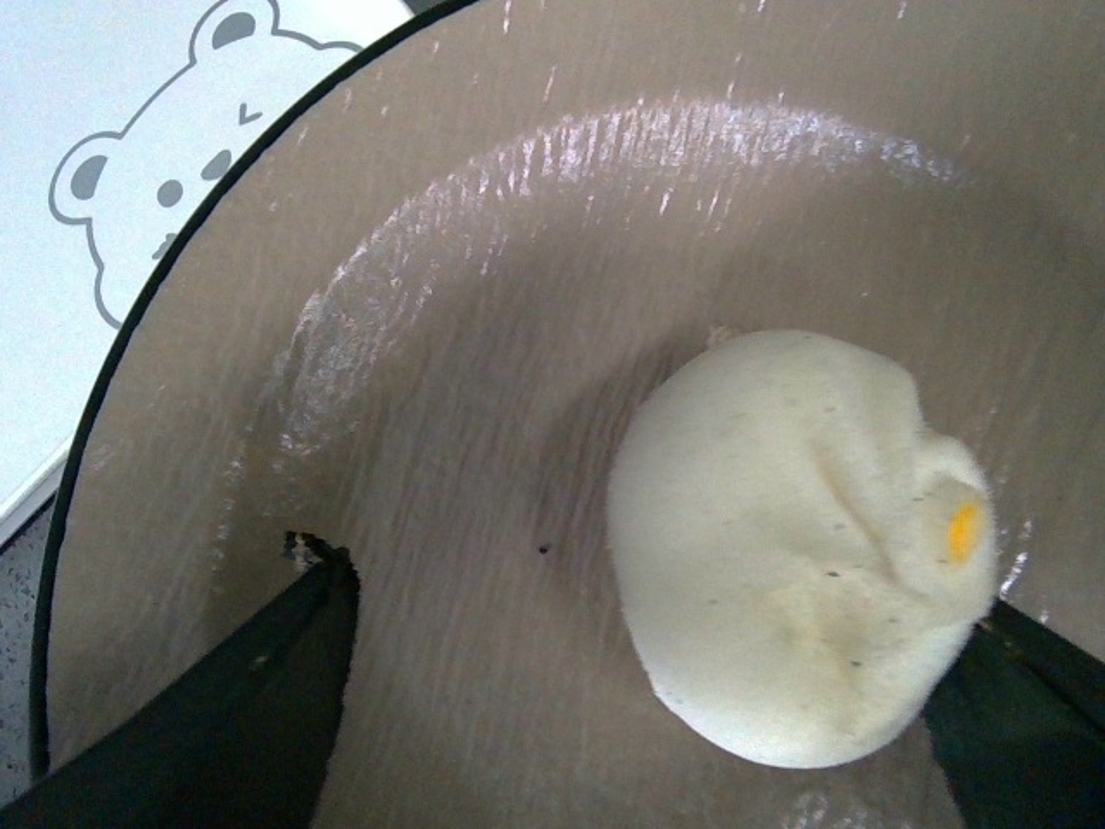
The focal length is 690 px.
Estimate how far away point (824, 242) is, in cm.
13.2
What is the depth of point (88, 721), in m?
0.121
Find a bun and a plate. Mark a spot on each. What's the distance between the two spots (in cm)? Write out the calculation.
Bun: at (796, 544), depth ~ 7.7 cm
Plate: at (430, 346), depth ~ 14.8 cm
Gap across the image ~ 6.1 cm
Depth gap = 14.8 - 7.7 = 7.1 cm
Straight-line distance = sqrt(gap across the image**2 + depth gap**2) = sqrt(6.1**2 + 7.1**2) = 9.4 cm
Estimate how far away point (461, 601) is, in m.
0.133
